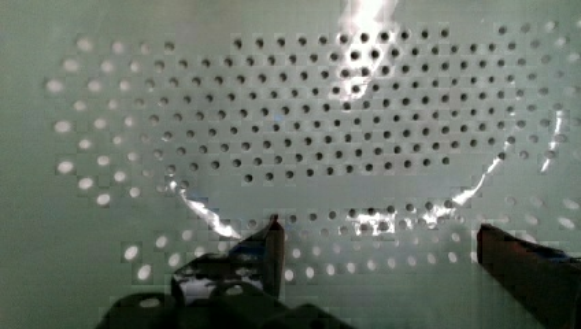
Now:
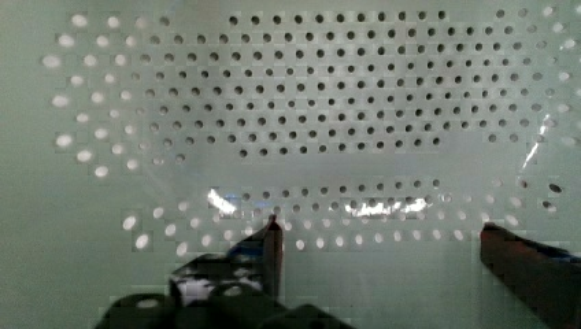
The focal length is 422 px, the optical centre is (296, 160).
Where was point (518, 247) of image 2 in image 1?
on the gripper
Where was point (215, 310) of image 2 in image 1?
on the gripper
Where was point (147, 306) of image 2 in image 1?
on the gripper
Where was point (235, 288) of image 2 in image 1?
on the gripper
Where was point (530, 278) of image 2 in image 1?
on the gripper
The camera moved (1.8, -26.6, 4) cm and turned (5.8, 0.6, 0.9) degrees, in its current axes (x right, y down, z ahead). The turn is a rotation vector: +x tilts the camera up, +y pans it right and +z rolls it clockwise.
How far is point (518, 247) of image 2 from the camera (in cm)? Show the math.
Same point in image 1: it moves with the camera, so can't triangulate
Estimated depth ≈ 14.4 cm
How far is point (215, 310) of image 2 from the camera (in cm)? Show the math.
Same point in image 1: it moves with the camera, so can't triangulate
Estimated depth ≈ 10.0 cm
